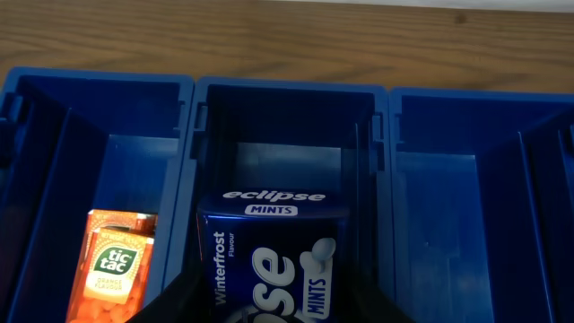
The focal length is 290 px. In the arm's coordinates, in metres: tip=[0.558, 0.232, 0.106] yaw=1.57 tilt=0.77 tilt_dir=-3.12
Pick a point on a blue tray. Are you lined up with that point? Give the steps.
Blue tray: pixel (291, 86)
Going straight down, the gripper lands at: (286, 254)
Error right in the picture: about 0.000 m
Error up in the picture: about 0.085 m
Picture right, in the arm's axes = (cos(yaw), sin(yaw)) = (cos(1.57), sin(1.57)) = (0.001, 1.000)
Picture up, in the arm's axes = (-sin(yaw), cos(yaw)) = (-1.000, 0.001)
Move = error right * picture right + error up * picture up = 0.000 * (0.001, 1.000) + 0.085 * (-1.000, 0.001) = (-0.085, 0.000) m
Goal = tip + move = (0.558, 0.232) + (-0.085, 0.000) = (0.473, 0.232) m
Distance to move = sqrt((-0.085)^2 + 0.000^2) = 0.085 m
Lined up (within 0.02 m)? 0.085 >= 0.02, so no
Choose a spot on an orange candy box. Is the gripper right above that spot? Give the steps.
Orange candy box: pixel (117, 265)
Going straight down, the gripper lands at: (286, 254)
Error right in the picture: about -0.095 m
Error up in the picture: about -0.009 m
Picture right, in the arm's axes = (cos(yaw), sin(yaw)) = (cos(1.57), sin(1.57)) = (0.001, 1.000)
Picture up, in the arm's axes = (-sin(yaw), cos(yaw)) = (-1.000, 0.001)
Move = error right * picture right + error up * picture up = -0.095 * (0.001, 1.000) + (-0.009) * (-1.000, 0.001) = (0.009, -0.095) m
Goal = tip + move = (0.558, 0.232) + (0.009, -0.095) = (0.567, 0.137) m
Distance to move = sqrt(0.009^2 + (-0.095)^2) = 0.095 m
Lined up (within 0.02 m)? 0.095 >= 0.02, so no
